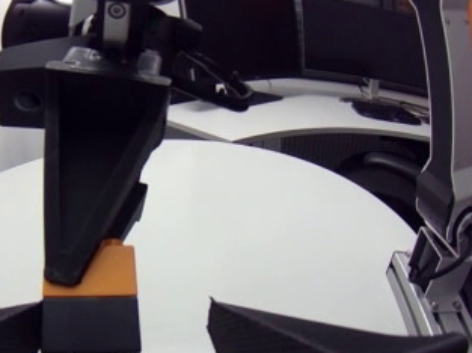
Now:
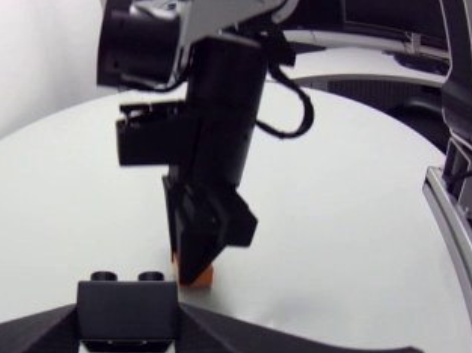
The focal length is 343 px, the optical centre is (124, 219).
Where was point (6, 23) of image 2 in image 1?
out of view
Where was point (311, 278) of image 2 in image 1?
out of view
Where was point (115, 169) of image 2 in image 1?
hidden
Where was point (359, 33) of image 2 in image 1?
[316, 79]
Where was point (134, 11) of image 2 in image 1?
moved
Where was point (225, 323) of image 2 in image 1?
on the gripper
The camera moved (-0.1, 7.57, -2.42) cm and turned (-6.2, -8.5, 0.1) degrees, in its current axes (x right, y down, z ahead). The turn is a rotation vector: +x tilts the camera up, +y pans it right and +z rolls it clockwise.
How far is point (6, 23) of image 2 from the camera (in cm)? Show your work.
Match in image 1: out of view, so can't triangulate
Depth ≈ 77.2 cm
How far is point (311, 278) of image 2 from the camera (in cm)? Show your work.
Match in image 1: out of view, so can't triangulate
Depth ≈ 28.4 cm
